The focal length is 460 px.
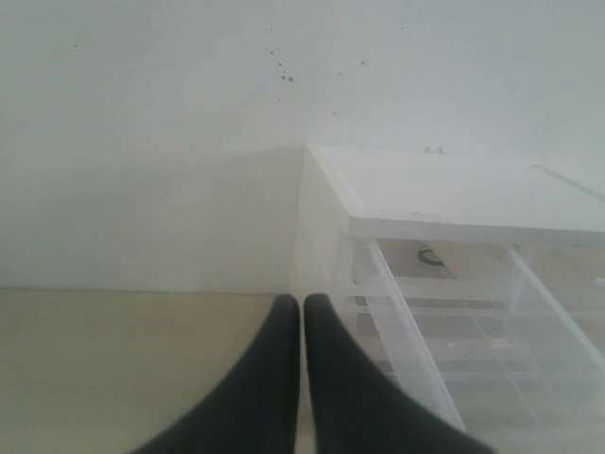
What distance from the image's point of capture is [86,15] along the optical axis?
520mm

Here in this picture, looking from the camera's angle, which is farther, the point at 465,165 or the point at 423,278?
the point at 465,165

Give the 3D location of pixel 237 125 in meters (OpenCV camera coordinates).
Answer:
(-0.080, -0.102, 0.587)

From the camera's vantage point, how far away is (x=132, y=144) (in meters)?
0.581

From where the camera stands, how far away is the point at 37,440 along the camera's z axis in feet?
1.388

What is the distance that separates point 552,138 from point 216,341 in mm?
528

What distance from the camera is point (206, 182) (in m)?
0.611

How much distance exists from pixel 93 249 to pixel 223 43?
32.2cm

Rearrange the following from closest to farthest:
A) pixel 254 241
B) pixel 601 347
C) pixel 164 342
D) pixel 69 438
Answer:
pixel 69 438 < pixel 601 347 < pixel 164 342 < pixel 254 241

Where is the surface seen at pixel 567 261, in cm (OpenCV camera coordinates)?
(26.0, 5.4, 45.8)

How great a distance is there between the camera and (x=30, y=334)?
1.826 feet

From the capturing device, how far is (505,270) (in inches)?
17.97

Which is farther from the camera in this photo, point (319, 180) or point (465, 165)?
point (465, 165)

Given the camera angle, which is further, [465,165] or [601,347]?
[465,165]

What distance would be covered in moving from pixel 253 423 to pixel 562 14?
2.203 feet

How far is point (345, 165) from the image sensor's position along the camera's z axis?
21.33 inches

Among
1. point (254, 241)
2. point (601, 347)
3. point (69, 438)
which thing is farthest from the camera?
point (254, 241)

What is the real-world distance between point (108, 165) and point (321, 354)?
563 millimetres

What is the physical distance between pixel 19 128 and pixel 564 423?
71.1 centimetres

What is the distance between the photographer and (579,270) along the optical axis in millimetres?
463

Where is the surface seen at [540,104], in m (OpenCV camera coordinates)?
(0.320, -0.136, 0.628)

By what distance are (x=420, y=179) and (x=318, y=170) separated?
115 millimetres

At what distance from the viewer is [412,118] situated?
0.613 metres
